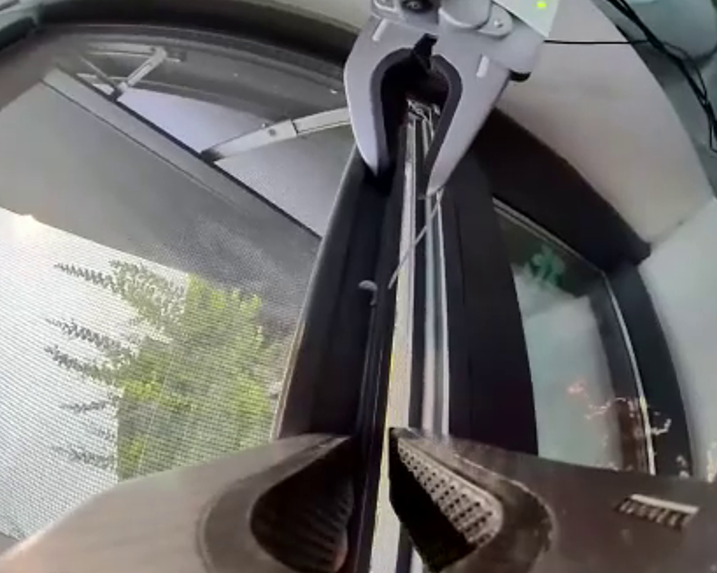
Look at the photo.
(1) Point 595,445 farther than point 554,84 by?
a. 19.3 cm
b. 40.3 cm
Solution: a.
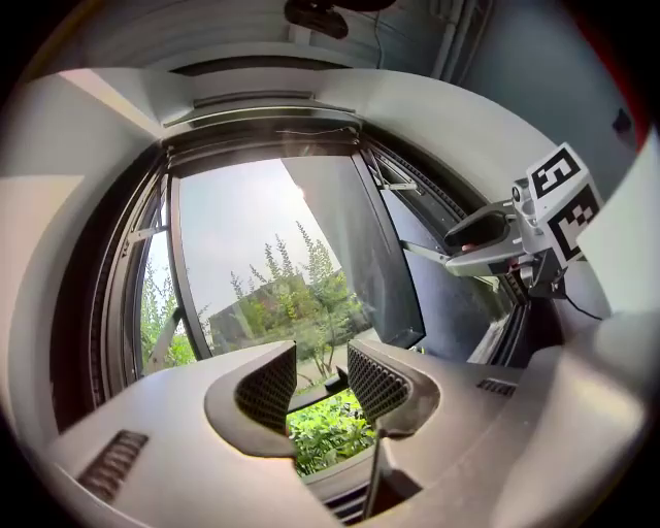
(2) Point 374,236 farther than point 298,303 by?
a. 4.6 cm
b. 7.5 cm
c. 12.1 cm
d. 2.9 cm
Solution: c.
